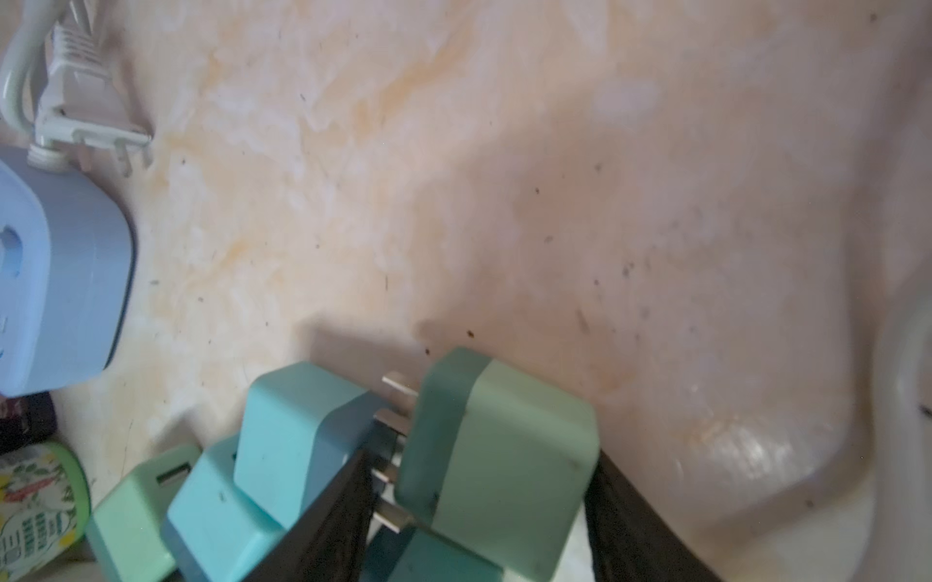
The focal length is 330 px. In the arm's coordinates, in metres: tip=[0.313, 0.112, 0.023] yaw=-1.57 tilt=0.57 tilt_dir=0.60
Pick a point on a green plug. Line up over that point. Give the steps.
Green plug: at (515, 443)
Spot straight below the gripper: (468, 470)
Offset right in the picture ≈ 0.016 m
Offset up in the picture ≈ 0.015 m
Picture right, in the arm's axes = (cos(yaw), sin(yaw)) = (cos(-1.57), sin(-1.57)) = (0.001, -1.000)
Picture up, in the arm's axes = (-sin(yaw), cos(yaw)) = (1.000, 0.001)
Move = offset right * picture right + offset up * picture up = 0.016 * (0.001, -1.000) + 0.015 * (1.000, 0.001) = (0.015, -0.016) m
Target = tip + move = (0.313, 0.112) + (0.015, -0.016) = (0.328, 0.096) m
Length of the move = sqrt(0.015^2 + (-0.016)^2) = 0.022 m
Already lined up (within 0.02 m)? 0.022 >= 0.02, so no
